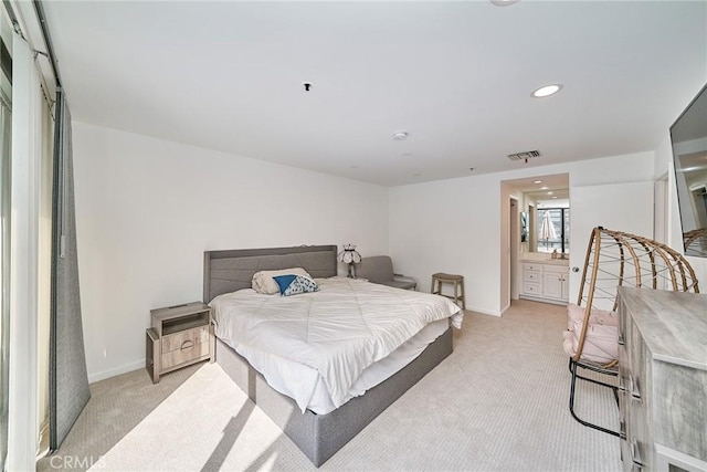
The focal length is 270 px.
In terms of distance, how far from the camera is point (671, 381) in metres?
0.80

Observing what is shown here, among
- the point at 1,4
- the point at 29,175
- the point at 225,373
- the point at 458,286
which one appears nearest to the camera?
the point at 1,4

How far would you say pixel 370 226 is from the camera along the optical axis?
18.2ft

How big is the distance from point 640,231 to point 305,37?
169 inches

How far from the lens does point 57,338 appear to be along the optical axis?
5.72 feet

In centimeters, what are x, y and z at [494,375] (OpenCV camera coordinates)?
(139, 138, 269)

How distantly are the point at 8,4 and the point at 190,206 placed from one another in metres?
2.10

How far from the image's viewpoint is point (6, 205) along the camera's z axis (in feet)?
5.11

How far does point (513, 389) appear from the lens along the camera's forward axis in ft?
8.03

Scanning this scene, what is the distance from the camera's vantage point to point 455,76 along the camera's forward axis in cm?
170

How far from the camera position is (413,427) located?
1979mm

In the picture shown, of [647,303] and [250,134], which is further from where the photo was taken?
[250,134]

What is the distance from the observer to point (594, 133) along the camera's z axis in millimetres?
2670

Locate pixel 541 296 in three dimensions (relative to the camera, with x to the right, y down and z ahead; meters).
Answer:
(3.70, 1.19, 5.34)

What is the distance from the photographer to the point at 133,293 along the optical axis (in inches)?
108

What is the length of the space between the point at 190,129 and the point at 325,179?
7.52 ft

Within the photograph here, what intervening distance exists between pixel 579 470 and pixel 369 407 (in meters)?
1.29

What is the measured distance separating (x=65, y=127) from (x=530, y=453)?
3718 mm

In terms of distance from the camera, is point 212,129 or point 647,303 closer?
point 647,303

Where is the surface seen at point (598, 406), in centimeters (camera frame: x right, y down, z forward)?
(200, 139, 222)

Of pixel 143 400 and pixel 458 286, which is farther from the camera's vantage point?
pixel 458 286

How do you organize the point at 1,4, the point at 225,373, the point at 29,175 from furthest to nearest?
the point at 225,373, the point at 29,175, the point at 1,4

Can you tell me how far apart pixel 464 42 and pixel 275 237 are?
3211mm
